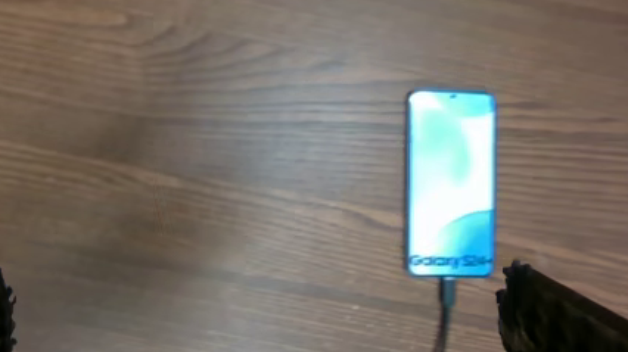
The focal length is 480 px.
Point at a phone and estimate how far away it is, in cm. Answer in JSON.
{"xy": [451, 115], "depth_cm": 40.7}
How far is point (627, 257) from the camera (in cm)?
42.1
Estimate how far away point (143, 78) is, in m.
0.40
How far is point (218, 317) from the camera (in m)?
0.39
